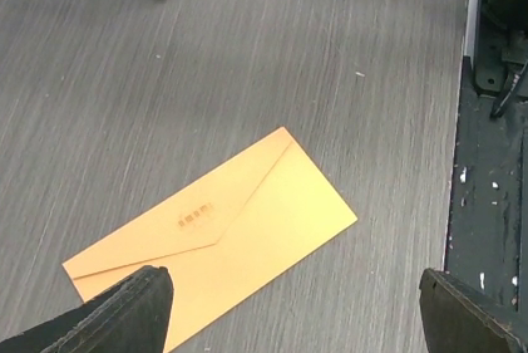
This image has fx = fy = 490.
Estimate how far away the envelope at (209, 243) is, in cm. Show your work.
Physical size ≈ 10.8 cm
Endpoints: (176, 194), (246, 298)
Size in pixels = √((246 − 176)² + (298 − 194)²) = 125 px
Distance from the camera = focal length × physical size ÷ size in pixels = 490 × 10.8 ÷ 125 = 42.3 cm
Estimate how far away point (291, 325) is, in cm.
38.5
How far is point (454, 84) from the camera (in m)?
0.468
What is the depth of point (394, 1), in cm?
50.1
